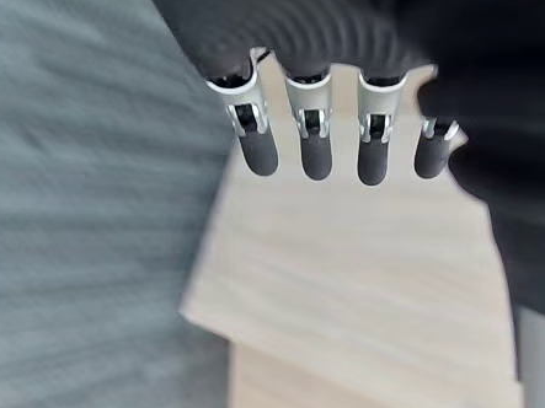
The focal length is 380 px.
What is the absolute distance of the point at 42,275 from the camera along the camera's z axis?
67.8 centimetres

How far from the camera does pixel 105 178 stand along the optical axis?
2.390 ft

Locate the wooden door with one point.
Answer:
(346, 306)

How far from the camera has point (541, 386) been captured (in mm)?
71

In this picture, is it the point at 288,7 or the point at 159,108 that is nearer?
the point at 288,7

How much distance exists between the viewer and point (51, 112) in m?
0.659

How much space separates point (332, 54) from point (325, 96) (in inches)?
2.66

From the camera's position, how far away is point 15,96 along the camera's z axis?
62.4 centimetres

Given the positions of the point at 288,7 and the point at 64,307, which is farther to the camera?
the point at 64,307

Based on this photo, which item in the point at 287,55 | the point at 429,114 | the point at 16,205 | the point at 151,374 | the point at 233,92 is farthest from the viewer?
the point at 151,374

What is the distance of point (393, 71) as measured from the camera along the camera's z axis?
0.297 ft

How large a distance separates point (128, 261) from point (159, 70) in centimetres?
35.6

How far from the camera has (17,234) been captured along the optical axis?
64.0 centimetres

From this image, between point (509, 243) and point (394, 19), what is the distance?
1.79 inches

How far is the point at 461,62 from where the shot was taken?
0.060 meters

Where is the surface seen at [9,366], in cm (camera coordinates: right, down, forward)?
(-42.2, 26.8, 66.6)

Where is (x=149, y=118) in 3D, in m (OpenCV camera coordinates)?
(-0.218, -0.150, 0.772)

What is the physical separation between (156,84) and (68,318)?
0.447 m
